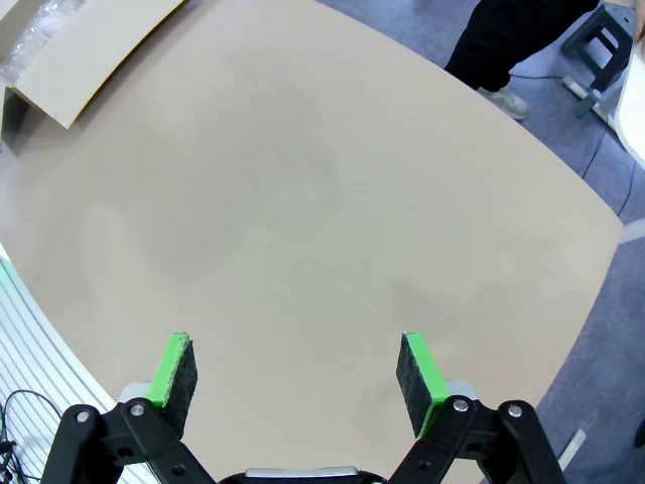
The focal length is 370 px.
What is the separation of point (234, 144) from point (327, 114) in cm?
11.9

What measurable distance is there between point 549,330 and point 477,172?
0.693ft

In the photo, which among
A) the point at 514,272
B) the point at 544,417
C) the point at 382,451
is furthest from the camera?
the point at 544,417

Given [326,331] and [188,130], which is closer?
[326,331]

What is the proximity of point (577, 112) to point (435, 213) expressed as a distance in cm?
161.3

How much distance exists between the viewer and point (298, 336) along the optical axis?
379 millimetres

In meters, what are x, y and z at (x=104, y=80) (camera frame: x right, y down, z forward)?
(-0.311, -0.239, 0.414)

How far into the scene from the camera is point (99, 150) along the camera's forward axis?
0.418 meters

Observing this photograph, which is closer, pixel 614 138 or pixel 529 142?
pixel 529 142

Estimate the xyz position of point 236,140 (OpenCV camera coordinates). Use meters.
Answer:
(-0.105, -0.131, 0.421)

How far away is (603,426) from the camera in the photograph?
1131 mm

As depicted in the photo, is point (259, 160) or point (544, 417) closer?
point (259, 160)

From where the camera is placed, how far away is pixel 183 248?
39.9cm

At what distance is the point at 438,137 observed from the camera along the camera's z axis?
418 mm

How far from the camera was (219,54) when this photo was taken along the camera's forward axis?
44.6 centimetres

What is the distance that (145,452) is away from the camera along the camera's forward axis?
0.232ft

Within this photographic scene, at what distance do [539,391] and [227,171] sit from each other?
0.458m

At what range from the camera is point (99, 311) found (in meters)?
0.389

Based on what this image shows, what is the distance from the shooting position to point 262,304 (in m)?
0.386

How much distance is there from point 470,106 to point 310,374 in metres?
0.384

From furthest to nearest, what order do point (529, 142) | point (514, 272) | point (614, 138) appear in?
1. point (614, 138)
2. point (529, 142)
3. point (514, 272)

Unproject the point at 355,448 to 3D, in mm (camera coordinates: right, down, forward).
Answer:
(35, 217, 355)

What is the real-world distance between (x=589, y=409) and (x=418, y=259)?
144.9cm
